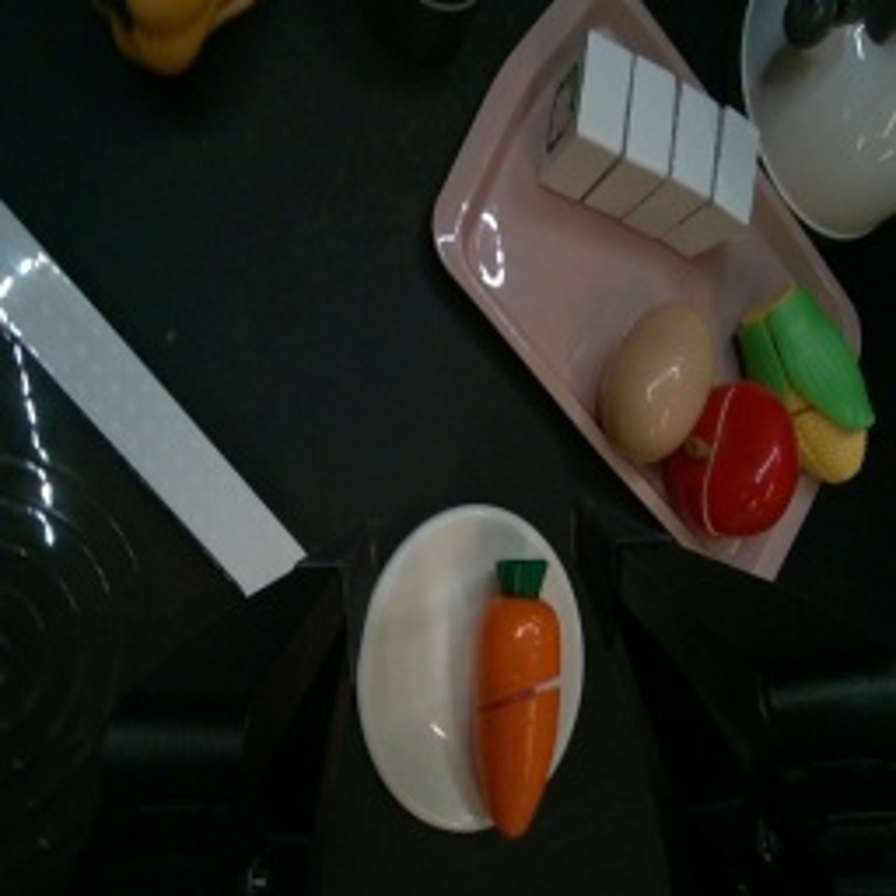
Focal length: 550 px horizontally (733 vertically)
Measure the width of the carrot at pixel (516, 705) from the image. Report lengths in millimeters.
The carrot at pixel (516, 705): about 28 millimeters.
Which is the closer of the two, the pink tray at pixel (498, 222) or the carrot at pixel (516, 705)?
The closer one is the carrot.
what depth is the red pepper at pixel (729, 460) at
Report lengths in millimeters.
Close to 232 millimeters.
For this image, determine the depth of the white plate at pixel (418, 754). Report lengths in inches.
It's about 8.3 inches away.
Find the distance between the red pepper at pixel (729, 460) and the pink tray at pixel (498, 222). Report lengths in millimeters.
Roughly 127 millimeters.
